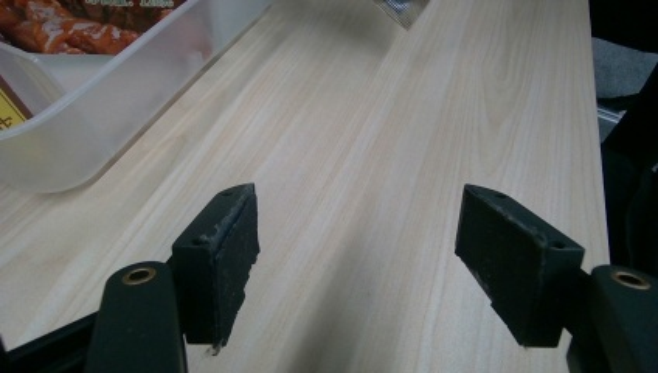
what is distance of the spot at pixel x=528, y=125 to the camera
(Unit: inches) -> 8.9
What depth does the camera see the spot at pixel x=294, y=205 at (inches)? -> 6.8
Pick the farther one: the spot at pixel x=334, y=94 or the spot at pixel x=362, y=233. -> spot at pixel x=334, y=94
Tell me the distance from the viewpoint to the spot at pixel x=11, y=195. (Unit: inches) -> 6.3
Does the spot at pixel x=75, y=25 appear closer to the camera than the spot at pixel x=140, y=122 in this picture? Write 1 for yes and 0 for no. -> 0
